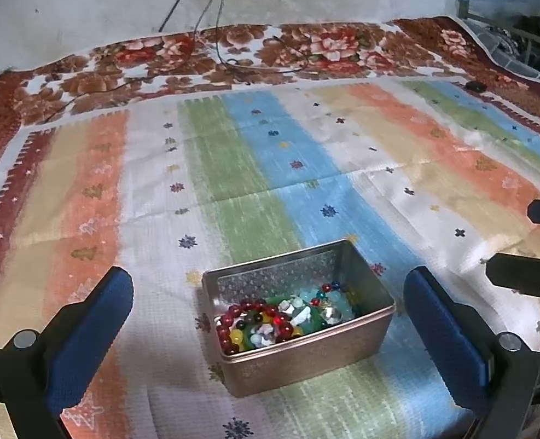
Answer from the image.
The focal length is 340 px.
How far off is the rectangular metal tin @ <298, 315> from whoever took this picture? ~0.299 metres.
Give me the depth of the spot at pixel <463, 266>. ~0.355 metres.
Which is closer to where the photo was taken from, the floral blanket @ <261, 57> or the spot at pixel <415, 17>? The floral blanket @ <261, 57>.
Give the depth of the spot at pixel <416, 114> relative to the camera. ~0.694 metres.
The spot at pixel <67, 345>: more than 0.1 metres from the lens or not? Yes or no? No.
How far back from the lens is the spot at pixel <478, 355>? ~0.066 metres.
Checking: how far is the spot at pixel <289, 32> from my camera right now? ~1.020 metres.
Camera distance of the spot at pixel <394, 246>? ~0.389 metres.
